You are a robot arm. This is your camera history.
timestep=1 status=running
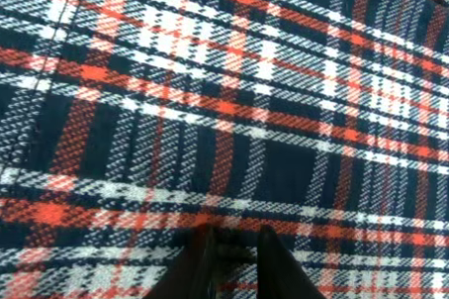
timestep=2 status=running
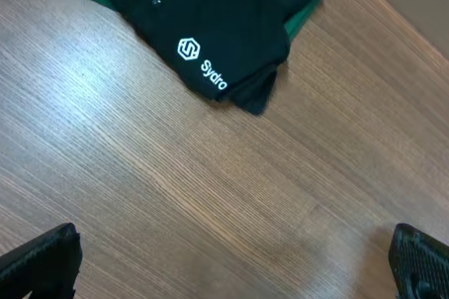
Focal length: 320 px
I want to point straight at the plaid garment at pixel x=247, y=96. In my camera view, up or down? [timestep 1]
up
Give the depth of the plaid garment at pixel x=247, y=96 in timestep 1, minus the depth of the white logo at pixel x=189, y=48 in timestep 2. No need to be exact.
-11 inches
